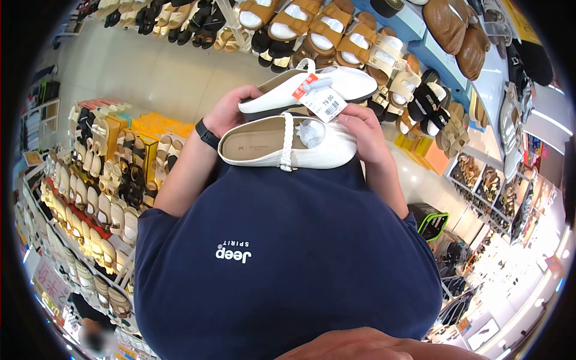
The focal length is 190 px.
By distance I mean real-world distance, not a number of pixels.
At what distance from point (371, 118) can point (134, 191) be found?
1.421 metres

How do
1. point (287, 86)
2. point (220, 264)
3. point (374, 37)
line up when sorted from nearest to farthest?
point (220, 264) < point (287, 86) < point (374, 37)

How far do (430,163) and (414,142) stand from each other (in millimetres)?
189

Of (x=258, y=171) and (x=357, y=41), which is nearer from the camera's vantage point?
(x=258, y=171)

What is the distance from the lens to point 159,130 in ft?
3.319

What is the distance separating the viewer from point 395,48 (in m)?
0.391

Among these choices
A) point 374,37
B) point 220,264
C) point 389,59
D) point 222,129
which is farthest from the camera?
point 389,59

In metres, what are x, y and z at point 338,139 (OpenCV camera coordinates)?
(0.063, -0.067, 0.262)

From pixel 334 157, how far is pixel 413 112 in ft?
1.731

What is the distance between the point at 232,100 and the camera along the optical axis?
0.255 meters

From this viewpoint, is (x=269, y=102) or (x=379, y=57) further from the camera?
(x=379, y=57)

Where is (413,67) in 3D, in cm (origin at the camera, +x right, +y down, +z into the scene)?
(42.3, -41.9, 46.0)

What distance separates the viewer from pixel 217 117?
0.258 metres

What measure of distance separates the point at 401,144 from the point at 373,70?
908 mm

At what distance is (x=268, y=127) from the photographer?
293mm

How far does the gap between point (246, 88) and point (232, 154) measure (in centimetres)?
10.8

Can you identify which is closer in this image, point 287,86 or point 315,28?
point 287,86

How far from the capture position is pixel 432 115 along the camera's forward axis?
1.713 feet

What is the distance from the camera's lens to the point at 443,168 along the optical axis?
103.5cm

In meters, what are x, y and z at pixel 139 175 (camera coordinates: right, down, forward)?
(-0.949, -0.053, 0.821)

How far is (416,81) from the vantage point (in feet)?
1.463

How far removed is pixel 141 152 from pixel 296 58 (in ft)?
3.279

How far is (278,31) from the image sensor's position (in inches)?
14.77
